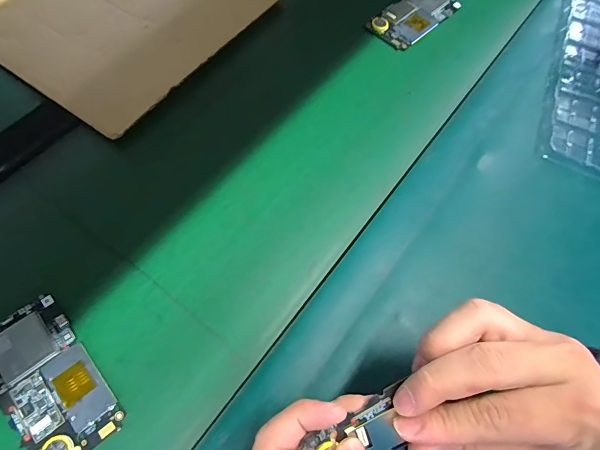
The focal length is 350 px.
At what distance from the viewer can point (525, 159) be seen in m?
0.39

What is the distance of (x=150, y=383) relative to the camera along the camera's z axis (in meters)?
0.24

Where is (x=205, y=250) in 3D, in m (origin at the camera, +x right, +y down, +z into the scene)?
(-0.085, 0.024, 0.299)

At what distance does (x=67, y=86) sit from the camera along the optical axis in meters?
0.36

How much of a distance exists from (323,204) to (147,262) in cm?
16.8

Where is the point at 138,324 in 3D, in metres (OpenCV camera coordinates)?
(-0.132, 0.081, 0.261)

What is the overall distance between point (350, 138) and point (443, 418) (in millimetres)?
272

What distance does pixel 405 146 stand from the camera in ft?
1.23

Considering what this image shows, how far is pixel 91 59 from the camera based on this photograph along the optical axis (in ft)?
1.25

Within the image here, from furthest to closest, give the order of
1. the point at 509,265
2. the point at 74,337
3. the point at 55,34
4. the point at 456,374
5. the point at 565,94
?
the point at 565,94, the point at 55,34, the point at 509,265, the point at 74,337, the point at 456,374

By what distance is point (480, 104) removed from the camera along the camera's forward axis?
16.01 inches

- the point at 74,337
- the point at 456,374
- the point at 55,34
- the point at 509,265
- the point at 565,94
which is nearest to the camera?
the point at 456,374

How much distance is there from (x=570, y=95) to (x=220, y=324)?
0.46 m

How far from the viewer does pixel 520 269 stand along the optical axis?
13.39 inches

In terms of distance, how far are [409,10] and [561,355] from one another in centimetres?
44.9

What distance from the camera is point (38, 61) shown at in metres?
0.37

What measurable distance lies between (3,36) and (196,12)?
8.93 inches

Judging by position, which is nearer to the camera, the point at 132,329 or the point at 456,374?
the point at 456,374

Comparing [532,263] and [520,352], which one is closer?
[520,352]

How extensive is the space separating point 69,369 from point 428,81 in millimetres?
467

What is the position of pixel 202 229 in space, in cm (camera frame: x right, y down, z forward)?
(-9.0, 0.5, 30.8)

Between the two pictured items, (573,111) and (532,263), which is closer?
(532,263)

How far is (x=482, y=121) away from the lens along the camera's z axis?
1.300 feet
